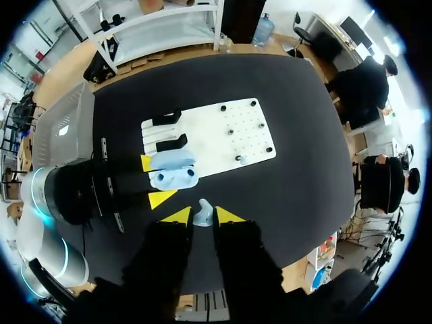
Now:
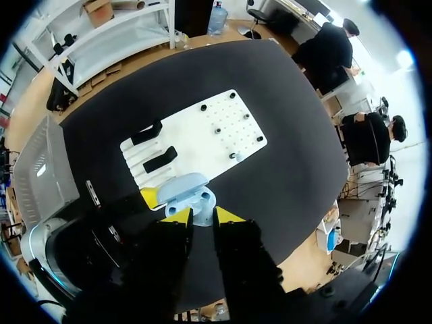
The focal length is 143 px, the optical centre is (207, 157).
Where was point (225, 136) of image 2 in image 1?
[237, 139]
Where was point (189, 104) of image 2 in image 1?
[211, 103]
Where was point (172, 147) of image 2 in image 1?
[184, 135]
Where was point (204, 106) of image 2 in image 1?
[224, 107]
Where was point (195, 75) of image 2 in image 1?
[223, 78]
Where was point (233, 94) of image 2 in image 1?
[254, 102]
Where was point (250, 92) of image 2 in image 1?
[271, 104]
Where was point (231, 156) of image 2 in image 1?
[236, 158]
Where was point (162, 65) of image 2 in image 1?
[196, 63]
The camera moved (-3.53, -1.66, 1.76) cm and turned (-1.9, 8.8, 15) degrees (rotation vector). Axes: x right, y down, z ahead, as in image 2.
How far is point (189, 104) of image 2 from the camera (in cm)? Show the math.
Same point in image 1: (211, 103)
Lens distortion: small
Corrected for the turn = (211, 103) rotated by (1.9, -8.8, -15) degrees = (174, 100)
Parallax in x = 174 - 189 = -15 px
Pixels from centre = 174 - 207 = -33 px
Depth = (focal length × move right - pixels from centre × move ahead) / parallax = (143 × (-3.53) - (-33) × 1.76) / (-15) = (-504.79 - (-58.08)) / (-15) = -446.71 / (-15) = 29.8 cm
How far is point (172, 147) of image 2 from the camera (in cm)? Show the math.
Same point in image 1: (184, 135)
Lens distortion: small
Corrected for the turn = (184, 135) rotated by (1.9, -8.8, -15) degrees = (155, 139)
Parallax in x = 155 - 172 = -17 px
Pixels from centre = 155 - 207 = -52 px
Depth = (focal length × move right - pixels from centre × move ahead) / parallax = (143 × (-3.53) - (-52) × 1.76) / (-17) = (-504.79 - (-91.52)) / (-17) = -413.27 / (-17) = 24.3 cm
